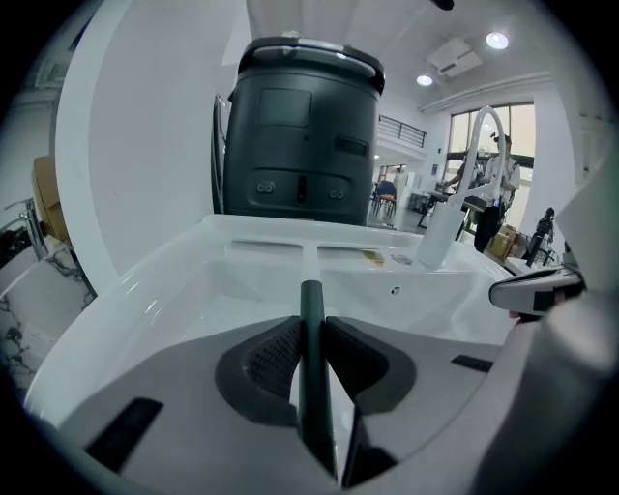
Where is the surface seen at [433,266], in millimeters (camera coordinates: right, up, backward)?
(223, -40, -220)

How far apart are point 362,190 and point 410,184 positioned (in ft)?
19.341

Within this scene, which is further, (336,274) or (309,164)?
(309,164)

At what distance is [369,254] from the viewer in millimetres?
239

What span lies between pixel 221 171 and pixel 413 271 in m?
0.861

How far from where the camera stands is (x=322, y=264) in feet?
0.662

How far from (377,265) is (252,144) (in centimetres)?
46.0

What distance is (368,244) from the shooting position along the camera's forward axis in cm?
26.3

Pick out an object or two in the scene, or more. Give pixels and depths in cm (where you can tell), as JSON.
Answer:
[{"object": "large dark bin", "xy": [301, 146], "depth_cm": 38.3}, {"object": "blade", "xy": [310, 262]}, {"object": "handle", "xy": [309, 334], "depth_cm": 10.3}]

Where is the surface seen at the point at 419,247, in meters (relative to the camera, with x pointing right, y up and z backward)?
(0.207, -0.005, -0.244)

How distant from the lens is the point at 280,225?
25.9 cm

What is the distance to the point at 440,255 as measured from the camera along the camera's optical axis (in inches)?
8.30

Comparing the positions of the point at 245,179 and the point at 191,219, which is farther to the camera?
the point at 245,179

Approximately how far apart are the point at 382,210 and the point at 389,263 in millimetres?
3522

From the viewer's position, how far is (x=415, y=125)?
3.941 metres

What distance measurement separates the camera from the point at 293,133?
36.5 centimetres

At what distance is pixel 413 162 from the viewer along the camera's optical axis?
4.653 meters

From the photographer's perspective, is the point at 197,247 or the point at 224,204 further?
the point at 224,204
